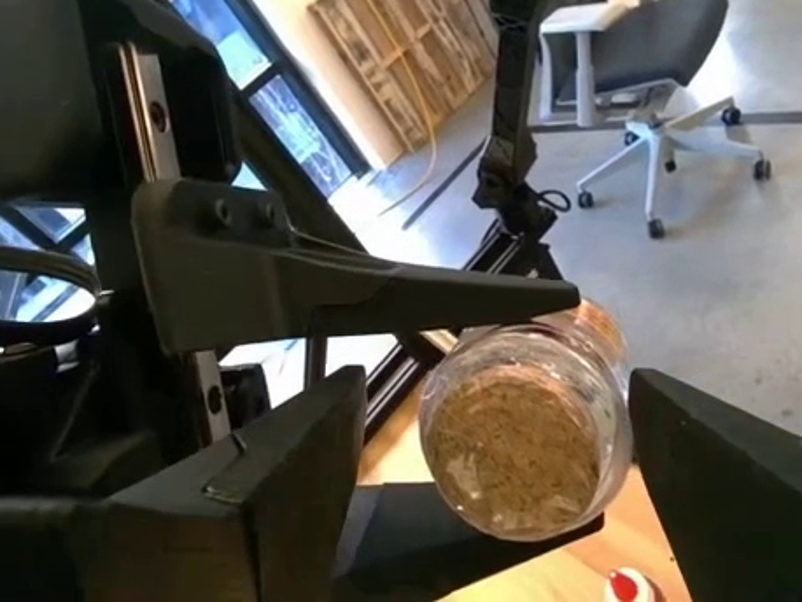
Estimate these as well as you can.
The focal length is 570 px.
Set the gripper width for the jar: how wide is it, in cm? 3.6 cm
